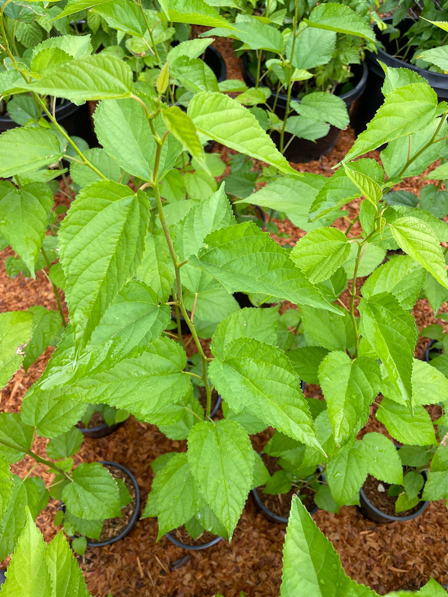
Operator: The green leaf at (101, 250): how wide? (in centimeters) Digits only.
Robot: 7.3
Operator: Length of the green leaf at (101, 250) (longest side)? (in centimeters) Digits only.
Robot: 14.9
Operator: How far does the camera sit from the green leaf at (101, 250)? (in centimeters) Digits only.
Robot: 46.9
Operator: what depth is the green stem at (178, 267) at
(in centimeters) Digits only.
Robot: 57.4
